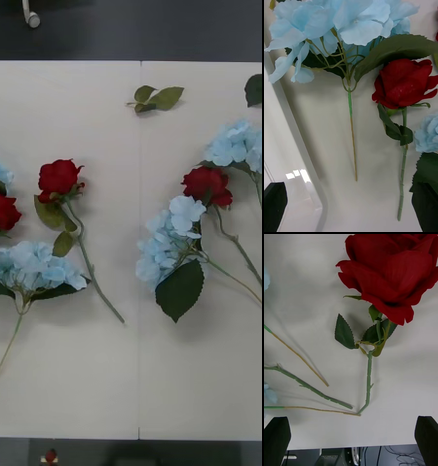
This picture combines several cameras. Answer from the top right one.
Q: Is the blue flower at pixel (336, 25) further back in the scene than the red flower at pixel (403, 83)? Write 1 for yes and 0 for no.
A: 0
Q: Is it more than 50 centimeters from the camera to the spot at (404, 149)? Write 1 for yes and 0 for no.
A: 0
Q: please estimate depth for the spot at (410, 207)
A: 29.2 centimeters.
